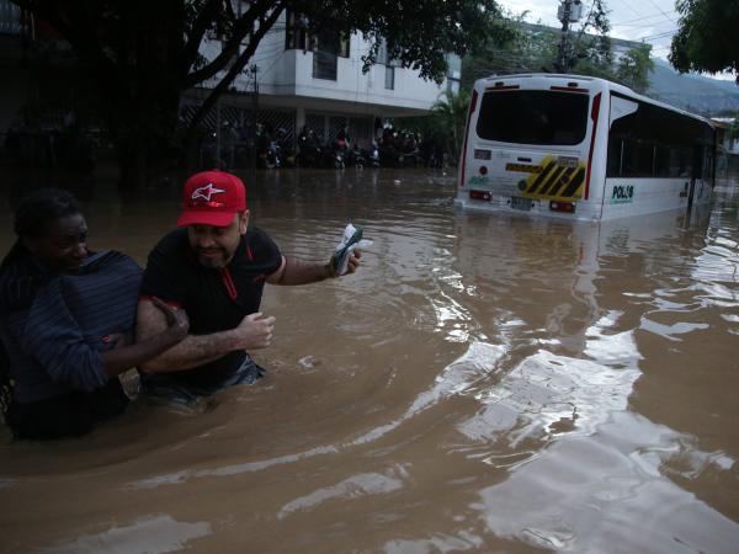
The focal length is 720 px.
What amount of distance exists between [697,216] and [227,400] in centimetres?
1389

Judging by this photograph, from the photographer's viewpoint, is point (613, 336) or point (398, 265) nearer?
point (613, 336)

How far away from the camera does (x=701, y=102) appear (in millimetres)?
61969

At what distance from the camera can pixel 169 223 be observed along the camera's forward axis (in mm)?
9992

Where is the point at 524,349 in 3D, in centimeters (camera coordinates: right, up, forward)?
(101, -47, 468)

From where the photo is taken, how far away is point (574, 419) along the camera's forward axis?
3.52 metres

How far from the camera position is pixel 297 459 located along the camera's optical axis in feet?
9.96

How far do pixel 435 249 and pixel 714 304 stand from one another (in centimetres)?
341

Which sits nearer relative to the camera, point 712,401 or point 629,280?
point 712,401

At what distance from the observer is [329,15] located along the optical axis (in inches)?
632

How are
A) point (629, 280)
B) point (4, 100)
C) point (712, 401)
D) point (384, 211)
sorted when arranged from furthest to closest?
point (4, 100), point (384, 211), point (629, 280), point (712, 401)

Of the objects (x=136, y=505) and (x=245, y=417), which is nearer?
(x=136, y=505)

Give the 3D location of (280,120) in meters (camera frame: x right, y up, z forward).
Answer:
(-3.70, 6.50, 29.69)

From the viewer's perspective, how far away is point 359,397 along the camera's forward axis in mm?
3818

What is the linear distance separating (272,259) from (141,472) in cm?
120

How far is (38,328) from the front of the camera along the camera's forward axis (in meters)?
2.63

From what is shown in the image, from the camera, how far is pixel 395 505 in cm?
267

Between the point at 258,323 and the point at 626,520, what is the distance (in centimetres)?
163

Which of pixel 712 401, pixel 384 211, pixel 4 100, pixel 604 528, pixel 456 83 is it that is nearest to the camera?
pixel 604 528

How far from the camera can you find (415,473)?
2.93 metres

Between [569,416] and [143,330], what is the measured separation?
2.07 meters

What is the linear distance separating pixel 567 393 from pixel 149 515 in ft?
7.51

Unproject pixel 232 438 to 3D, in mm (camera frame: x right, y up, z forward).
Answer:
(-620, -731, 3234)
